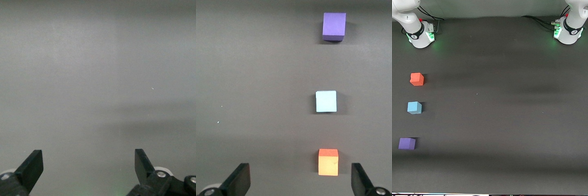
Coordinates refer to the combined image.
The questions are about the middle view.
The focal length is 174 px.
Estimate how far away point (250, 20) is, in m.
0.556
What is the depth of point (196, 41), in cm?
58.7
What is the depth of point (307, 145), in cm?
59.0
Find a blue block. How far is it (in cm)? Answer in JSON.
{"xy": [326, 100], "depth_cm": 52.2}
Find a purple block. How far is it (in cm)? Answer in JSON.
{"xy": [334, 26], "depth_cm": 47.2}
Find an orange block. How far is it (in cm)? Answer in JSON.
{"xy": [328, 162], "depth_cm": 52.7}
